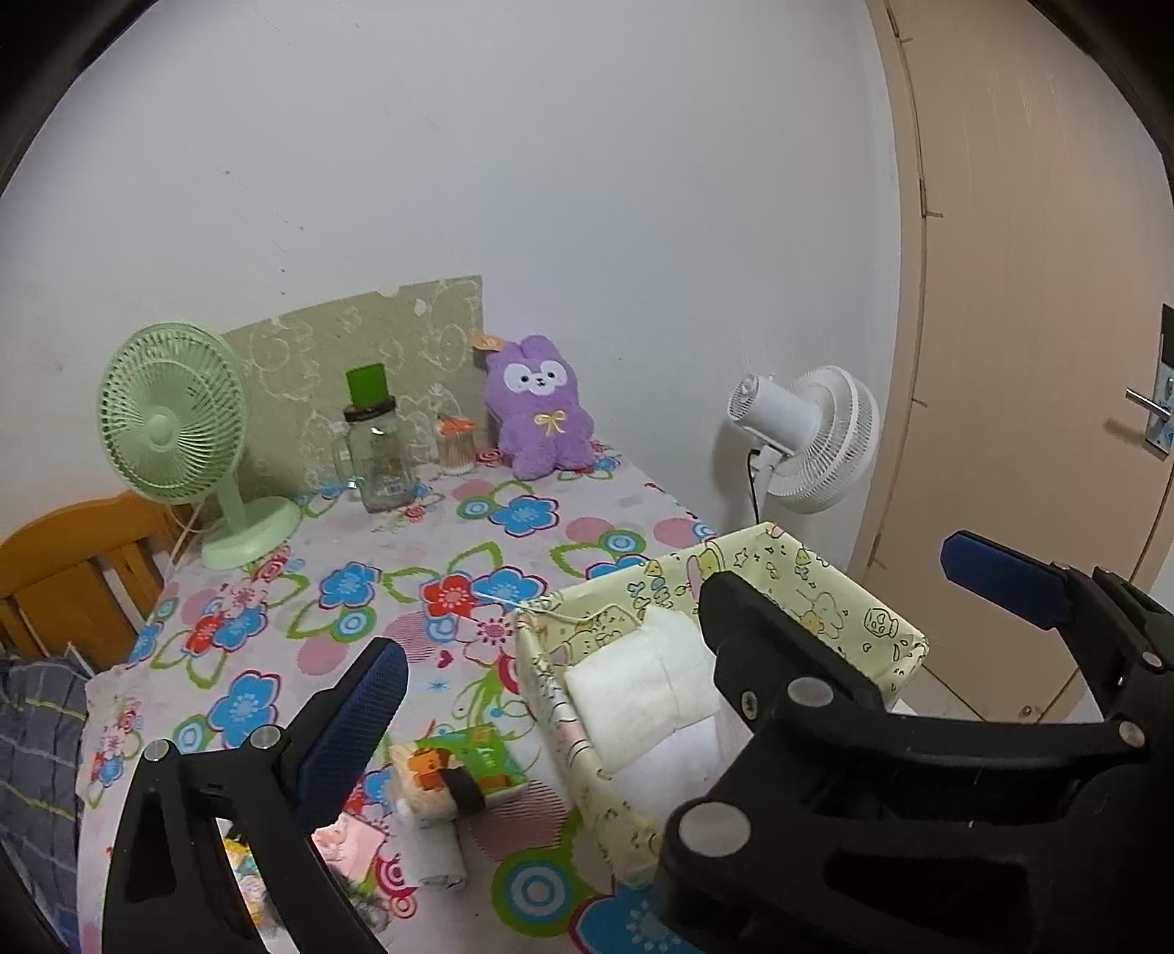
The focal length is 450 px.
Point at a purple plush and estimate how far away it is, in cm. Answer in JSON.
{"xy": [539, 408], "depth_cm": 60.6}
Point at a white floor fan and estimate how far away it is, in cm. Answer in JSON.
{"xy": [806, 441], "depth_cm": 74.2}
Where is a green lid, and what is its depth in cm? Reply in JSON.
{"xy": [367, 387], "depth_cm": 49.5}
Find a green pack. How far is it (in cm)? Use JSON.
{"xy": [477, 760], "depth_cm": 23.3}
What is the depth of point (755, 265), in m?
0.76
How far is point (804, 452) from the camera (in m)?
0.75
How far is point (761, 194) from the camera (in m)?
0.69
